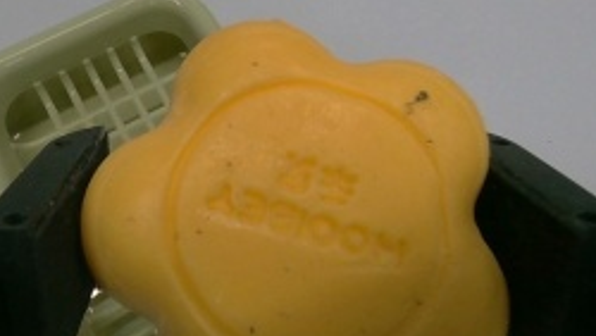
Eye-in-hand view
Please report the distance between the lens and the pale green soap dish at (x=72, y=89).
roughly 6.4 inches

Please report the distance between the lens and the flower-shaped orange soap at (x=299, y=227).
roughly 2.6 inches

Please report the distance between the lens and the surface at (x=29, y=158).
roughly 6.0 inches

